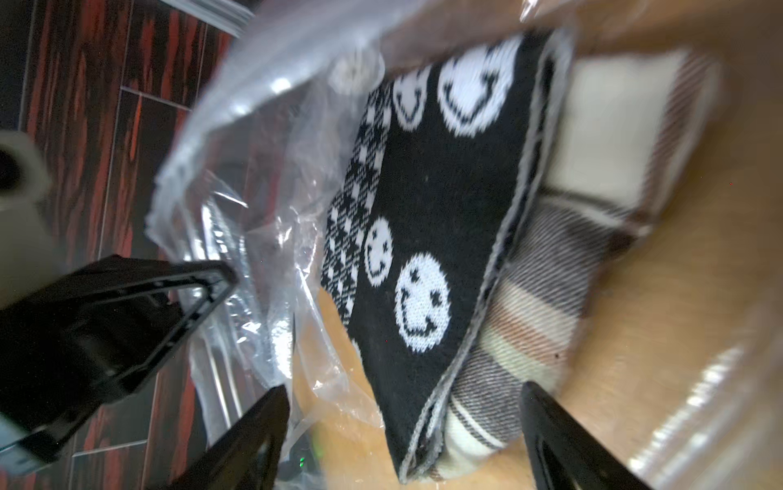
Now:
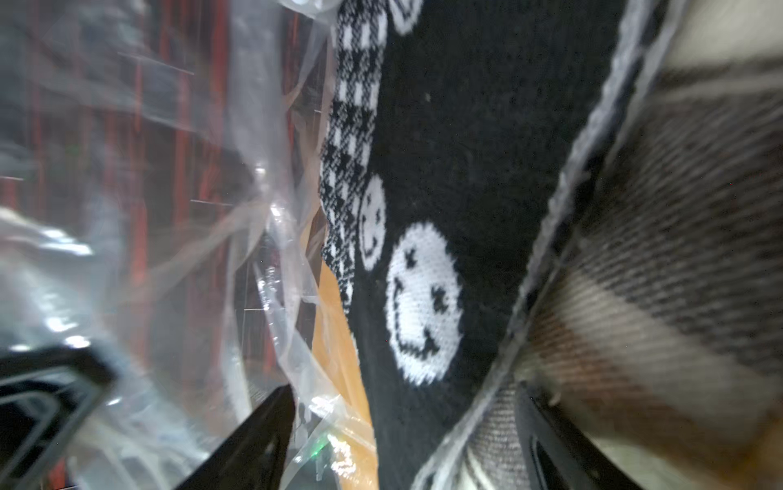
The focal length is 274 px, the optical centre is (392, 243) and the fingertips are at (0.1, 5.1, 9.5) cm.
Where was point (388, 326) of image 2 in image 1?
[397, 321]
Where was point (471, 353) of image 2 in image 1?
[456, 325]
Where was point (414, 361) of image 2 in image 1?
[419, 339]
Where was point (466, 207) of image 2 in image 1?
[452, 246]
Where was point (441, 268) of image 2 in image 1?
[437, 280]
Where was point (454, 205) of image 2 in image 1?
[444, 244]
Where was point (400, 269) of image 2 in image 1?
[406, 282]
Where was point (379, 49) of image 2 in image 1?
[386, 130]
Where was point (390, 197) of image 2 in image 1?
[396, 235]
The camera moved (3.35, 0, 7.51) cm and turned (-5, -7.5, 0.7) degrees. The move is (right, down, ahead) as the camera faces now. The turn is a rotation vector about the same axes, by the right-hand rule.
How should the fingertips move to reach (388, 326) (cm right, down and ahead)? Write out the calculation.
Same point in image 1: (397, 321)
Lens distortion: small
Corrected for the turn = (397, 321) rotated by (5, 7.5, -0.7) degrees = (434, 296)
Disparity in x = 434 − 388 = 46 px
Pixels from centre = 434 − 392 = 42 px
Depth = (focal length × move right − pixels from centre × move ahead) ÷ disparity = (274 × 3.35 − 42 × 7.51) ÷ 46 = (917.9 − 315.42) ÷ 46 = 602.48 ÷ 46 = 13.1 cm
Right of the camera ≈ -0.2 cm
Down from the camera ≈ 3.7 cm
From the fingertips = (right, down, depth) − fingertips = (-0.2, 3.7, 13.1) − (0.1, 5.1, 9.5) = (-0.3, -1.4, 3.6) cm
Would closing now pinch that exact spot? no
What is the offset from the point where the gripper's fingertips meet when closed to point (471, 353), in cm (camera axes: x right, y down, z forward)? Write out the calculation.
Same point in image 1: (456, 325)
Lens distortion: small, but non-square pixels can throw off triangulation
Depth ≈ 9.3 cm
Right of the camera ≈ 2.7 cm
Down from the camera ≈ 3.5 cm
From the fingertips = (right, down, depth) − fingertips = (2.7, 3.5, 9.3) − (0.1, 5.1, 9.5) = (2.6, -1.6, -0.2) cm
Would closing now pinch that exact spot? maybe
